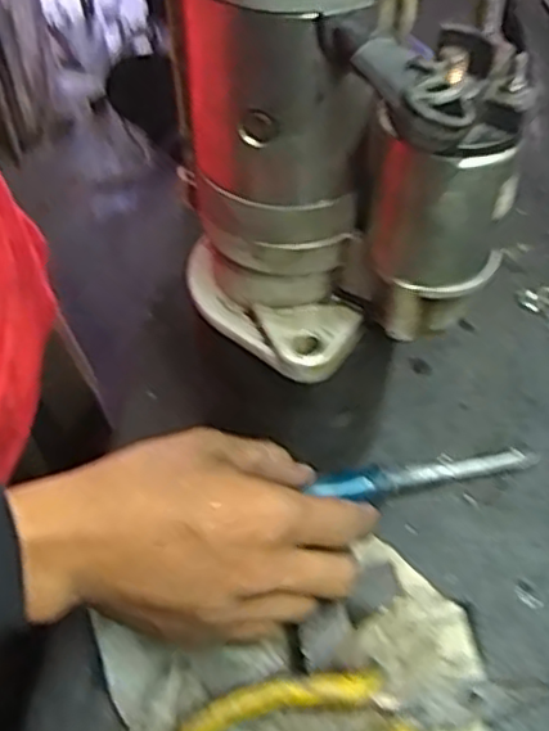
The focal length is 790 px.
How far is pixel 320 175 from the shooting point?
1.065ft

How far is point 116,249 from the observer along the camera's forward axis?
184.6 cm

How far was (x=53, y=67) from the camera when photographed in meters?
2.120

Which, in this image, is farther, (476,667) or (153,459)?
(476,667)

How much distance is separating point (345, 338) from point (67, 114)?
1945 millimetres

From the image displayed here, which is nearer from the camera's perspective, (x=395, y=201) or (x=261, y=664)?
(x=395, y=201)

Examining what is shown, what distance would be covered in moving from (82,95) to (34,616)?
2036mm

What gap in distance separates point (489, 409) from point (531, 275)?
0.411ft

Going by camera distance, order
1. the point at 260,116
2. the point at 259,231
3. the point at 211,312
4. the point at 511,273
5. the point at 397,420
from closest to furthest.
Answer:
the point at 260,116 → the point at 259,231 → the point at 211,312 → the point at 397,420 → the point at 511,273

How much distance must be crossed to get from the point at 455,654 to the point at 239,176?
0.266 metres

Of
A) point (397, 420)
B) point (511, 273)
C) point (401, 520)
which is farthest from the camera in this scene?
point (511, 273)

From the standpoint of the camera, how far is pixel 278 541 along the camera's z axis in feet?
1.136

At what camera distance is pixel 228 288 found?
1.287ft

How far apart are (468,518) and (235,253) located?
0.222 m

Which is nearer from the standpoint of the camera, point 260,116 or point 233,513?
point 260,116

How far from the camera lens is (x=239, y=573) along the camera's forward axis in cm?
34.0

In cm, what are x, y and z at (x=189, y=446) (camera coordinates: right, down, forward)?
(-3.7, 3.6, 36.2)

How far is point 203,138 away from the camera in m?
0.323

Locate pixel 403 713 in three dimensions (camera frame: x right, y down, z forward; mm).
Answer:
(62, 165, 379)

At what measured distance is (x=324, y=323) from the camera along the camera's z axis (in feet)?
1.237

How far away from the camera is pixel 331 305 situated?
0.382m

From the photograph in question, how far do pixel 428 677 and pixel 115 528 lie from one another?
180mm

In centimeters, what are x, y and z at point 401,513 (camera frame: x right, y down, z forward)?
(7.5, 8.7, 46.4)
